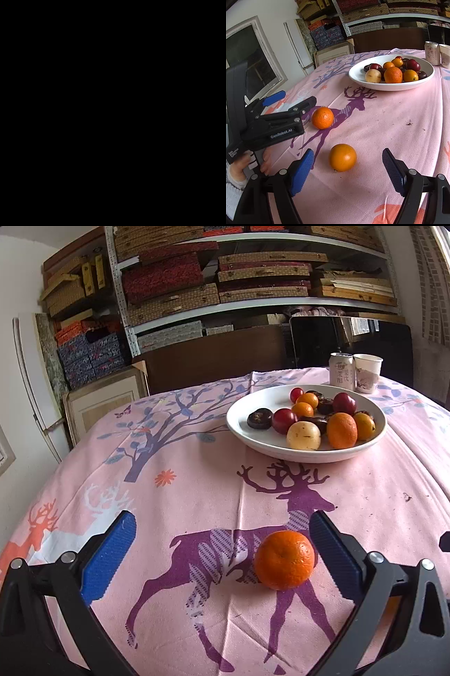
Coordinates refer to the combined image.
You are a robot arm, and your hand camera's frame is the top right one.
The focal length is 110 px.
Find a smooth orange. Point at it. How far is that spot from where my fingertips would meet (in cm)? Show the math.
Where the fingertips would meet: at (349, 151), depth: about 12.9 cm
Smooth orange: at (342, 157), depth: about 12.7 cm
Forward = object depth - fingertip depth = 12.7 - 12.9 = -0.2 cm
Right of the fingertips: about -0.8 cm
Down from the fingertips: about 0.7 cm
Distance = sqrt(forward^2 + right^2 + down^2) = sqrt((-0.2)^2 + (-0.8)^2 + 0.7^2) = 1.1 cm
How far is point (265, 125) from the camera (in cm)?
10.3
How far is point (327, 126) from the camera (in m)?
0.207
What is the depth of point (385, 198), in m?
0.098
